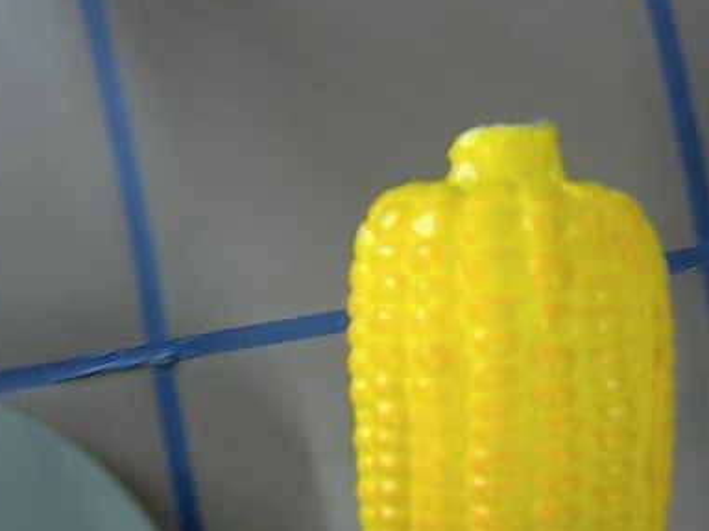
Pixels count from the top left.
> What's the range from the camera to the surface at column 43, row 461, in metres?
Approximately 0.327 metres.
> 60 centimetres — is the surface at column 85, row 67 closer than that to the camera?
yes
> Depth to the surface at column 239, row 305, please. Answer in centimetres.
Depth: 37.7 centimetres.
